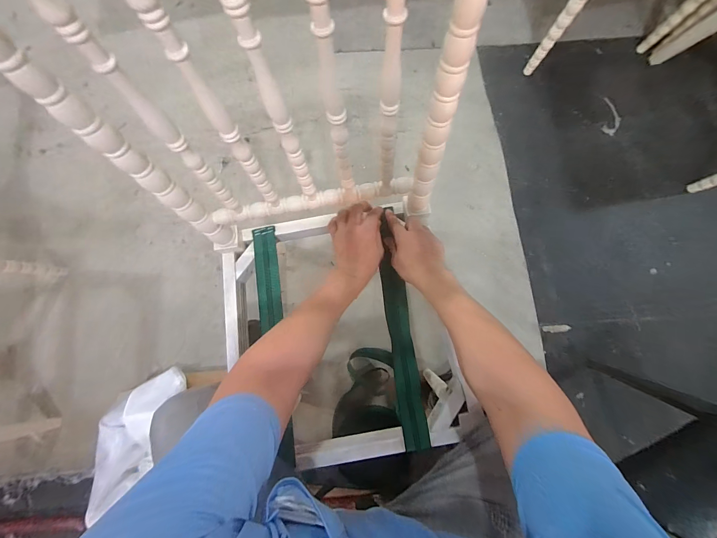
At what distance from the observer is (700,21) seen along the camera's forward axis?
36.86 inches

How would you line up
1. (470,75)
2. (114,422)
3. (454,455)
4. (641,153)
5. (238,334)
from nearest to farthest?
(454,455) < (238,334) < (114,422) < (470,75) < (641,153)

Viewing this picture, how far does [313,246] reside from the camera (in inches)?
40.58

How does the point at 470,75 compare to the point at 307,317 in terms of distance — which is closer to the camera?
the point at 307,317

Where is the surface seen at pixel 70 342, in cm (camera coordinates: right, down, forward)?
(-95.7, 24.5, 101.8)

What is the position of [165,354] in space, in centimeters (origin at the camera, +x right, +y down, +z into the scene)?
(-64.0, 28.3, 101.4)

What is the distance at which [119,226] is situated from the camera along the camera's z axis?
1087 mm

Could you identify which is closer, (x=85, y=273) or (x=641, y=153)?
(x=85, y=273)

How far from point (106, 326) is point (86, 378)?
174 millimetres

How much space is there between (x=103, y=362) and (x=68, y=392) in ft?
0.453

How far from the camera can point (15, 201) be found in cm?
108.5

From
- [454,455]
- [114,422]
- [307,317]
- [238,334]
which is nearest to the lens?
[307,317]

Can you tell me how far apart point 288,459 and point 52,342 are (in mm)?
1017

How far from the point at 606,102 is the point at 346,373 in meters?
1.284

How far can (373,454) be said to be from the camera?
555 mm

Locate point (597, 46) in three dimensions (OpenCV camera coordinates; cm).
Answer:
(83.0, -77.3, 106.2)

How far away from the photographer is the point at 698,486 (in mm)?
515

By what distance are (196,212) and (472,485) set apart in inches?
23.61

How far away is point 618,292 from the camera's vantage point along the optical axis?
0.995 m

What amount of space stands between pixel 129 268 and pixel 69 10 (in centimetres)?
102.8

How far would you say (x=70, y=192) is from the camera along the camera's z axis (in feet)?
3.598

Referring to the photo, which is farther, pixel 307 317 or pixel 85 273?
pixel 85 273

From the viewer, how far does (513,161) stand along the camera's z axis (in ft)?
3.893
